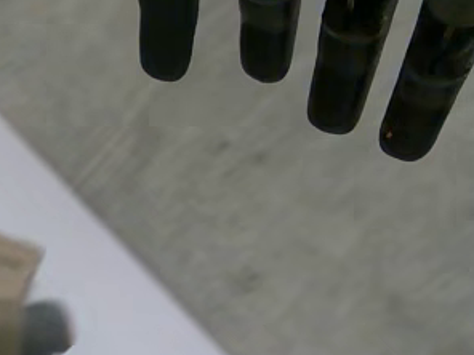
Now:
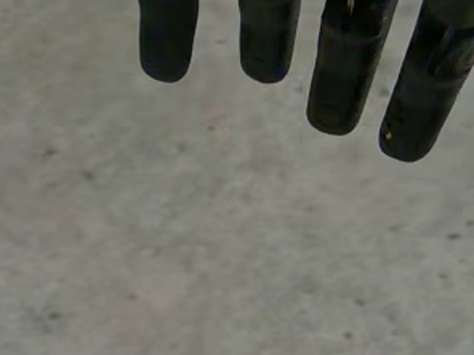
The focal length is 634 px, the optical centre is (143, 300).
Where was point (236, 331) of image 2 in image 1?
[410, 263]
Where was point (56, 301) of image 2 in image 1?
[251, 265]
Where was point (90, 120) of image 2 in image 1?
[253, 111]
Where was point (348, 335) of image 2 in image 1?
out of view
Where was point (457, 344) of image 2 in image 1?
out of view
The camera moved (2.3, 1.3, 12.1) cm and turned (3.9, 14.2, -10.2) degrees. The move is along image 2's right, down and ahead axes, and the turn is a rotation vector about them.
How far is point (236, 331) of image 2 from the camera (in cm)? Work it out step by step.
In image 1: (410, 263)
Lens distortion: small
Corrected for the turn = (410, 263) rotated by (-3.9, -14.2, 10.2) degrees = (239, 338)
Shift in y = 338 - 331 = 7 px, too small to triangulate
Depth ≈ 49.8 cm
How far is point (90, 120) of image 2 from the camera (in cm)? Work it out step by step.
In image 1: (253, 111)
Lens distortion: small
Corrected for the turn = (253, 111) rotated by (-3.9, -14.2, 10.2) degrees = (122, 168)
Shift in y = 168 - 120 = 48 px
Pixels from centre = 168 - 300 = -132 px
Depth = (focal length · move down - pixels from centre · move ahead) / shift = (634 · 1.3 - (-132) · 12.1) / 48 = (824.2 - (-1597.2)) / 48 = 2421.4 / 48 = 50.4 cm
